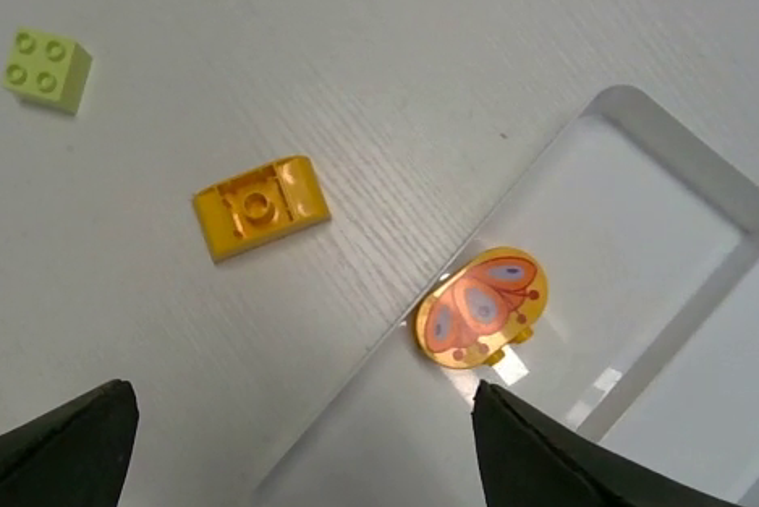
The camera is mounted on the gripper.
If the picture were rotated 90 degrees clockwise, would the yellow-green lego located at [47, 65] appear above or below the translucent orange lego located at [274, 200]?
Above
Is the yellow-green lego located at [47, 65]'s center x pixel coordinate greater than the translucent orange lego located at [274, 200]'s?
No
